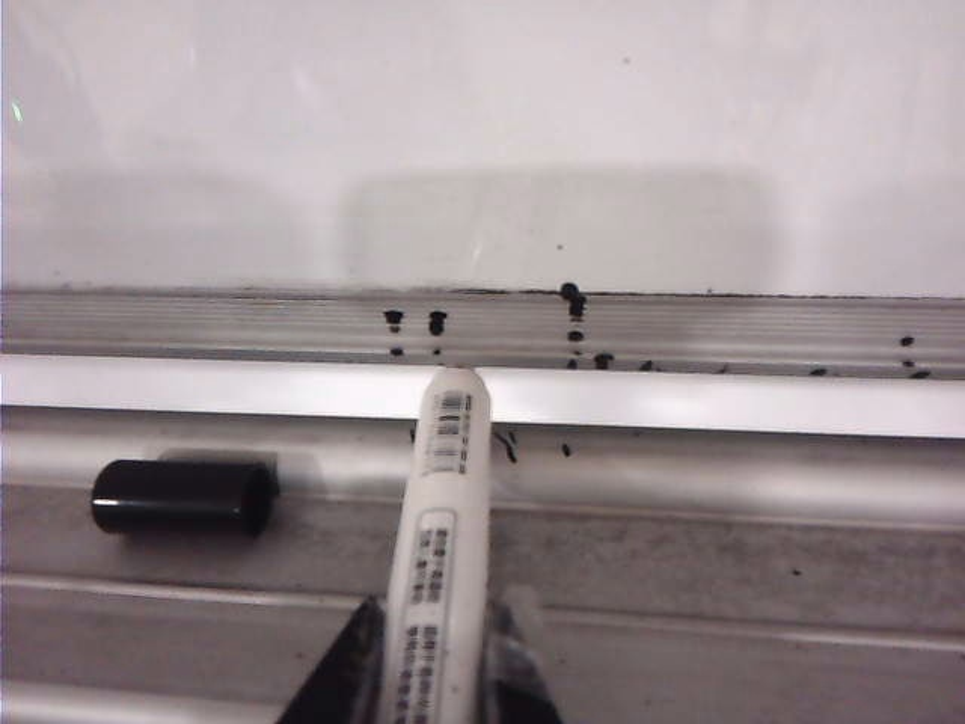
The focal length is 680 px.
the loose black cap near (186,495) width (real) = 1.3 cm.
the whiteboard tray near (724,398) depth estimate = 14.1 cm.
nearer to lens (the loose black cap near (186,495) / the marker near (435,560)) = The marker.
